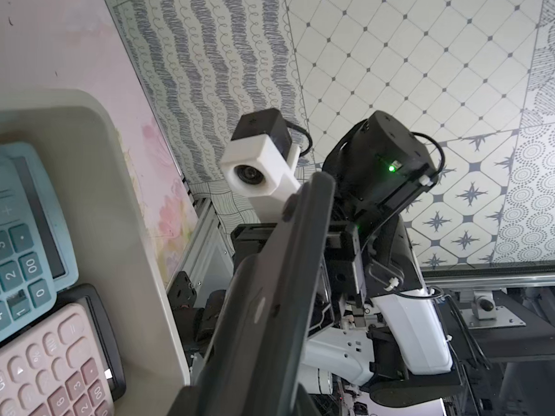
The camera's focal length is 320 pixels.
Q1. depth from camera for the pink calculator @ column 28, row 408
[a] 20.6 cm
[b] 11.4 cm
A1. a

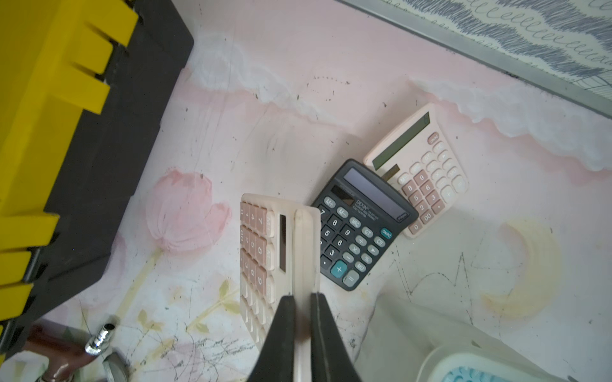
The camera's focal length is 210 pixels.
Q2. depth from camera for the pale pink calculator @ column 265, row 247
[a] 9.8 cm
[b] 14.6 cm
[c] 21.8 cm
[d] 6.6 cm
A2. b

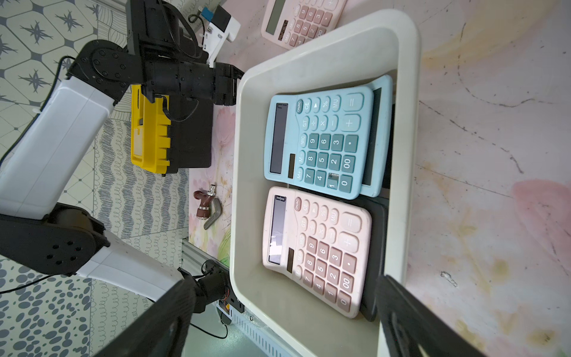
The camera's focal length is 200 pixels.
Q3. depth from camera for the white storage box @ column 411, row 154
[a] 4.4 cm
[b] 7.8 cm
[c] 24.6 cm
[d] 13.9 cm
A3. d

